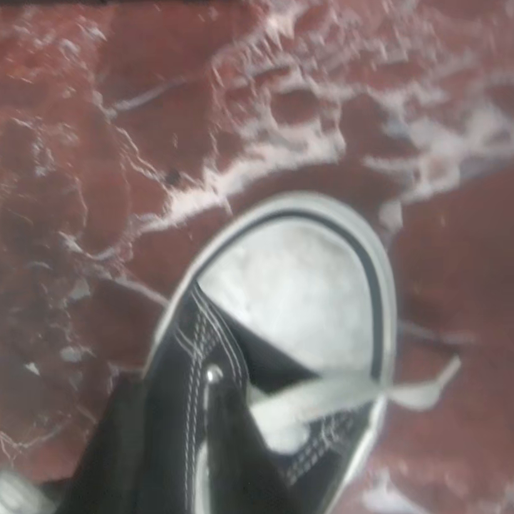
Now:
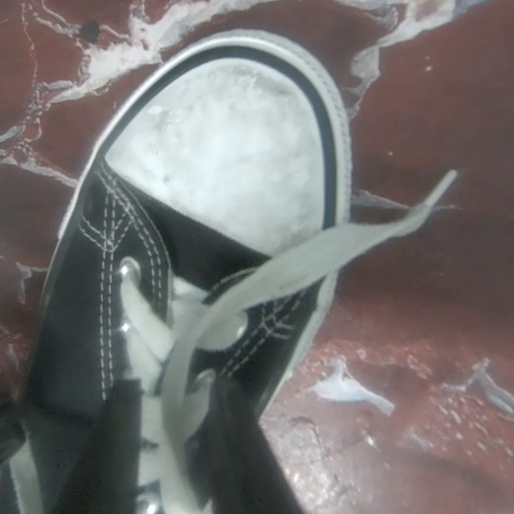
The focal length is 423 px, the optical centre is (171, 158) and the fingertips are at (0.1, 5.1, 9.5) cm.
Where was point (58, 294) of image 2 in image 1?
[154, 392]
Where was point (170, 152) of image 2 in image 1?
[251, 286]
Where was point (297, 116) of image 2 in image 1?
[349, 269]
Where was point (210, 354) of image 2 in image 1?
[278, 456]
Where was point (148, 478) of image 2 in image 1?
out of view
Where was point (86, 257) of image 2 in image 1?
[179, 362]
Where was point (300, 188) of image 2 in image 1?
[353, 326]
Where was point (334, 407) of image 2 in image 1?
out of view
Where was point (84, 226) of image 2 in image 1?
[179, 337]
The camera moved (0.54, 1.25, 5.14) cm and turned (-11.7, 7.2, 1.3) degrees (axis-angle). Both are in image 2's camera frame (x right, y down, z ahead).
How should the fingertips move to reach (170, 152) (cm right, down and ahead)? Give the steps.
Same point in image 1: (251, 286)
Lens distortion: small, but non-square pixels can throw off triangulation
Depth by eye ≈ 12.3 cm
Right of the camera = (x - centre x) × depth / focal length = (170 - 171) × 12.3 / 423 = 0.0 cm
Down from the camera = (y - centre y) × depth / focal length = (152 - 158) × 12.3 / 423 = -0.2 cm
Offset = (right, down, depth) - fingertips = (0.0, -0.2, 12.3) - (0.1, 5.1, 9.5) = (-0.1, -5.3, 2.8) cm
Between the fingers? no
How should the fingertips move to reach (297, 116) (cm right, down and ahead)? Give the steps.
Same point in image 1: (349, 269)
Lens distortion: small, but non-square pixels can throw off triangulation
Depth by eye ≈ 11.3 cm
Right of the camera = (x - centre x) × depth / focal length = (297 - 171) × 11.3 / 423 = 3.4 cm
Down from the camera = (y - centre y) × depth / focal length = (116 - 158) × 11.3 / 423 = -1.1 cm
Offset = (right, down, depth) - fingertips = (3.4, -1.1, 11.3) - (0.1, 5.1, 9.5) = (3.3, -6.2, 1.8) cm
Between the fingers? no
